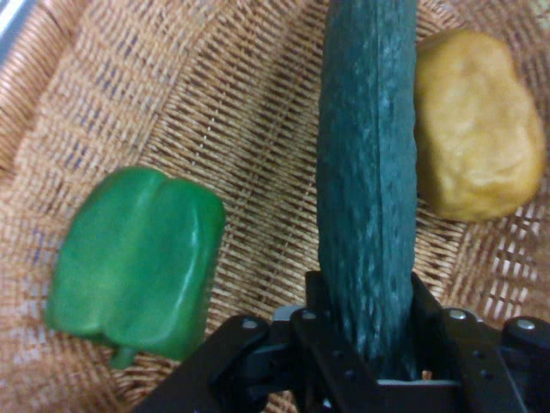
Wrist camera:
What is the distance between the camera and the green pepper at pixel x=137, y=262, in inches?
It's about 8.0 inches away.

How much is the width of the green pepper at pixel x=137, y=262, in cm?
6.1 centimeters, roughly.

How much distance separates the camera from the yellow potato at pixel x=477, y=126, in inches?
Somewhere near 9.0 inches.

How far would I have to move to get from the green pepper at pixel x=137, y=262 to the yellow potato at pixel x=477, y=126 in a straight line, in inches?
Looks like 6.1 inches.

